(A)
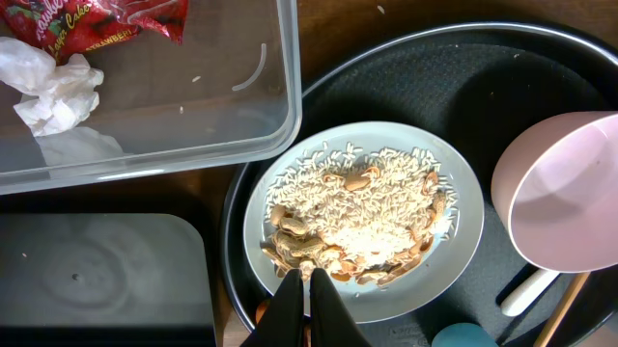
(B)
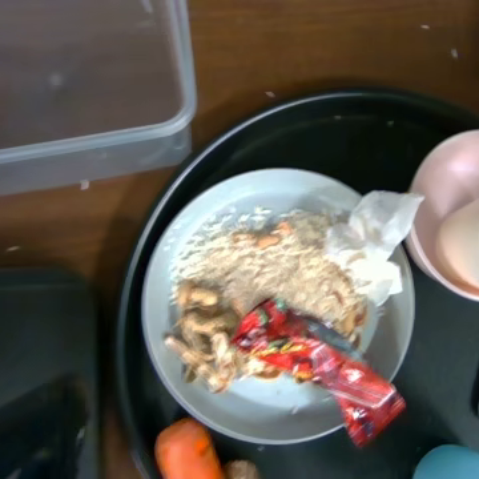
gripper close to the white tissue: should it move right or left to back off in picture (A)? right
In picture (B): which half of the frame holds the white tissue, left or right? right
